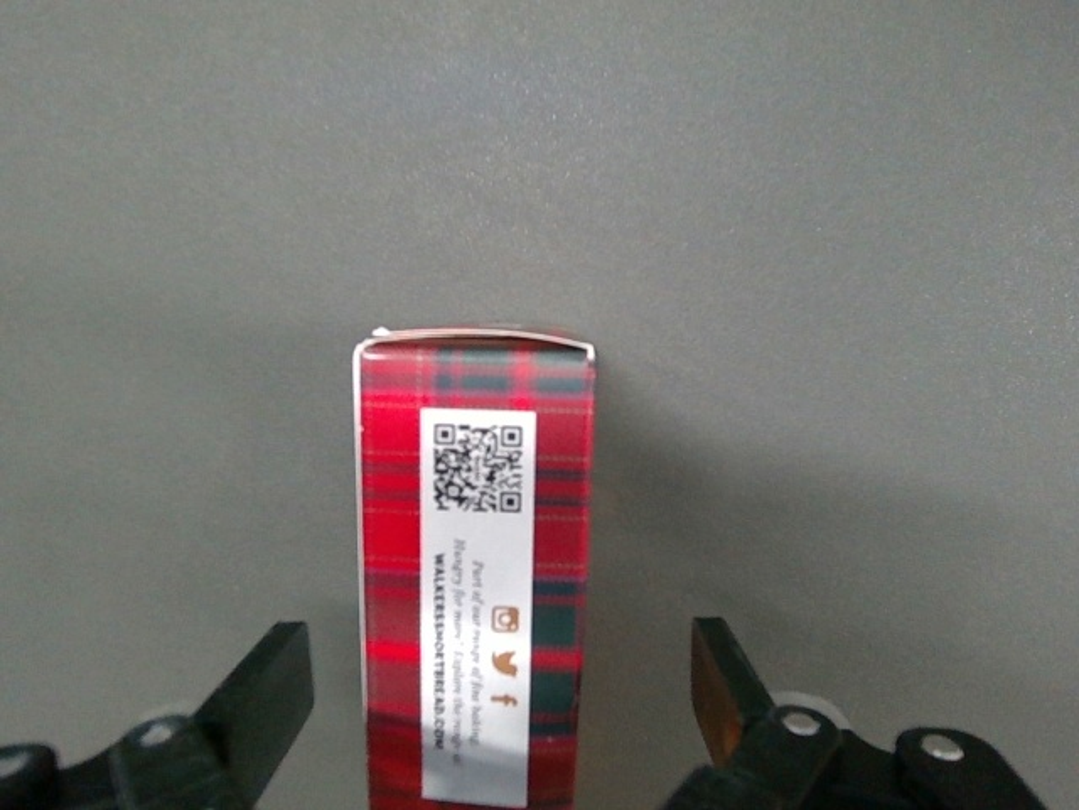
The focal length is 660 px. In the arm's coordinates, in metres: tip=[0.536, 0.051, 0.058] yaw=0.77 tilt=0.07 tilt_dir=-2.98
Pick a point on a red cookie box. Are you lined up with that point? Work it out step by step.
Red cookie box: pixel (476, 591)
Going straight down, the gripper lands at: (495, 623)
Gap right in the image ≈ 0.002 m
Gap up in the image ≈ 0.025 m
Image right, in the arm's axes = (cos(yaw), sin(yaw)) = (cos(0.77), sin(0.77)) = (0.718, 0.696)
Image up, in the arm's axes = (-sin(yaw), cos(yaw)) = (-0.696, 0.718)
Move = gap right * image right + gap up * image up = 0.002 * (0.718, 0.696) + 0.025 * (-0.696, 0.718) = (-0.016, 0.019) m
Target = tip + move = (0.536, 0.051) + (-0.016, 0.019) = (0.520, 0.070) m
Length of the move = sqrt((-0.016)^2 + 0.019^2) = 0.025 m
Lined up (within 0.02 m)? 0.025 >= 0.02, so no
